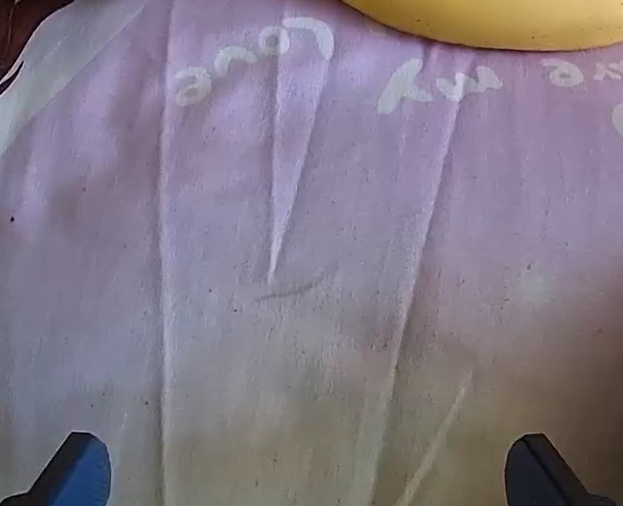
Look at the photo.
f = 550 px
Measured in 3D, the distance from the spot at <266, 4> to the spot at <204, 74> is 3.5 cm.
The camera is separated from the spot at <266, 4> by 18.2 cm.
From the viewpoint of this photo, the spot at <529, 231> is 15.9 cm away.
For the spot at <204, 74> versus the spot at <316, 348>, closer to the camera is the spot at <316, 348>.
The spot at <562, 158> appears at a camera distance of 16.6 cm.
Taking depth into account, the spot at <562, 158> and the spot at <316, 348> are 10.1 cm apart.
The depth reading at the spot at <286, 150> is 16.8 cm.
